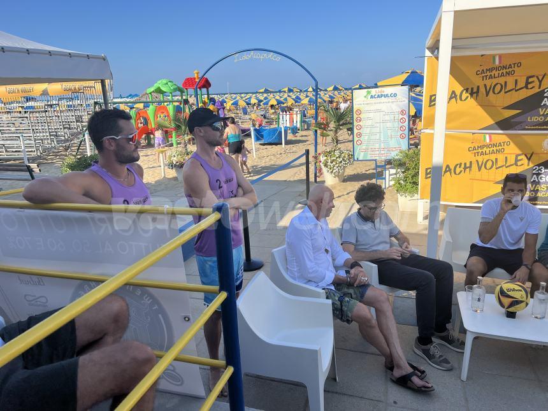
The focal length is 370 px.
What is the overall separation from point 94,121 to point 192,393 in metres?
1.55

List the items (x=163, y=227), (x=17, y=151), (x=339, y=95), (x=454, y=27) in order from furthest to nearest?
(x=339, y=95)
(x=17, y=151)
(x=454, y=27)
(x=163, y=227)

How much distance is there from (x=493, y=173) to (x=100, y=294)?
5906mm

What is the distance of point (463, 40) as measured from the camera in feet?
15.9

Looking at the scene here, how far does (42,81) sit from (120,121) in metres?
3.68

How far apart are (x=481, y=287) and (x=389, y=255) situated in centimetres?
71

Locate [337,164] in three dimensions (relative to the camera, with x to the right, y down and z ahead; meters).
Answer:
(1.48, -0.97, 8.66)

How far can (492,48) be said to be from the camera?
489 cm

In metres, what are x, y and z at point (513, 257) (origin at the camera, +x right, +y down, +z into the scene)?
(2.12, 0.46, 3.28)

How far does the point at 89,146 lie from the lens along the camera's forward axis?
1255cm

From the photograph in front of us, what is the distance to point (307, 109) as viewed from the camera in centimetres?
3006

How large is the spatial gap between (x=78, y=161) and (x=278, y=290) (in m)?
5.57

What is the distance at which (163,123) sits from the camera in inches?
730

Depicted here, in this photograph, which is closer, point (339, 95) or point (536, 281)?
point (536, 281)

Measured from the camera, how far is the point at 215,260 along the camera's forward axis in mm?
2402

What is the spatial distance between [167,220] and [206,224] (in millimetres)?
207

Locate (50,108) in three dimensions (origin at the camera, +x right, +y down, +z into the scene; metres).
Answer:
(-9.58, -4.17, 15.85)

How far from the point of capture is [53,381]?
3.99 feet

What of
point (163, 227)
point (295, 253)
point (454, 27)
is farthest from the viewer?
point (454, 27)

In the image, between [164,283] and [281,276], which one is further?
[281,276]

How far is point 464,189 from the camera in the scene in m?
5.66

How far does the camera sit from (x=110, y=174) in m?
2.10

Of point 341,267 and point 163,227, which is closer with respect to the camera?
point 163,227
